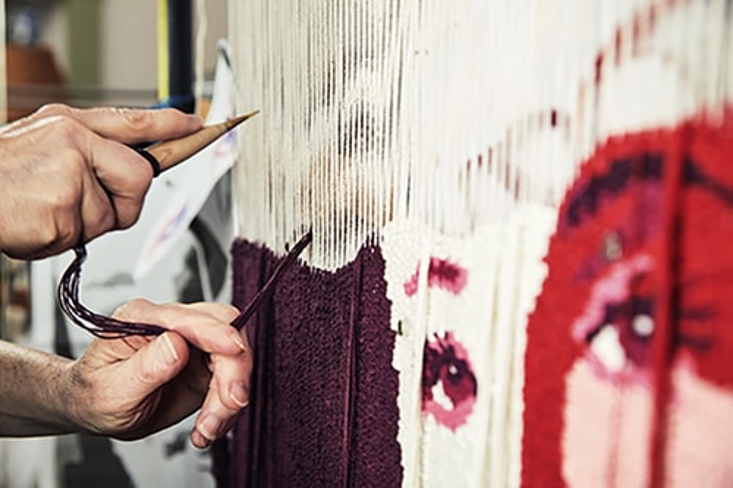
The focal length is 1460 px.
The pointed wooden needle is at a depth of 85 centimeters.
